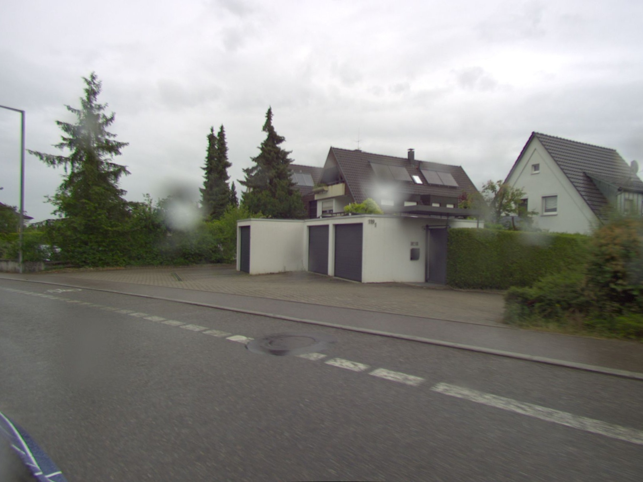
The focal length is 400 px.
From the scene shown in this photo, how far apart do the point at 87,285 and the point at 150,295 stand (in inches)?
192

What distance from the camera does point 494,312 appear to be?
921 cm

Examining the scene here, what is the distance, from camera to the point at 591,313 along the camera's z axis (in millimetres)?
5934

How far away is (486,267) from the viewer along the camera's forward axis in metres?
14.1

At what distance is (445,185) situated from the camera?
39886 millimetres

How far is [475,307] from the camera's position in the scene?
9.47 m

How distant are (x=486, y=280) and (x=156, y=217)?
18193 millimetres

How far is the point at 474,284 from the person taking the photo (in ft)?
46.4

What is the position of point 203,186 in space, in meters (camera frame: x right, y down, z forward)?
(-12.74, -5.72, 44.10)

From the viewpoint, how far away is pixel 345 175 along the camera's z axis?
34.9 m

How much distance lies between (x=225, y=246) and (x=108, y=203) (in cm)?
662

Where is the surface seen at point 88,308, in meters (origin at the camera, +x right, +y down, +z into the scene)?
(-5.38, 1.52, 9.52)

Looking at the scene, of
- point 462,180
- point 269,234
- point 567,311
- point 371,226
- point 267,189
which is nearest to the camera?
point 567,311

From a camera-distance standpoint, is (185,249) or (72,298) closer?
(72,298)

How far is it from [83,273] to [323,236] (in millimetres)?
11961

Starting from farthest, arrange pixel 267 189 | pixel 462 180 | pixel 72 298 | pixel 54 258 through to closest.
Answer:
pixel 462 180 > pixel 267 189 > pixel 54 258 > pixel 72 298

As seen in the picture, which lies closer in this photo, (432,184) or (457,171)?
(432,184)

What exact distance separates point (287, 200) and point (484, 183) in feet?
60.2

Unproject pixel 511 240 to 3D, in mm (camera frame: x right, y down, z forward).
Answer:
(7049, -18, 14553)

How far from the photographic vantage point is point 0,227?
41542mm

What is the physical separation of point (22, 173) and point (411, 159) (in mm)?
31424

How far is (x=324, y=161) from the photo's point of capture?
3758 cm

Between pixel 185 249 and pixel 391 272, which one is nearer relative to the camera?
pixel 391 272
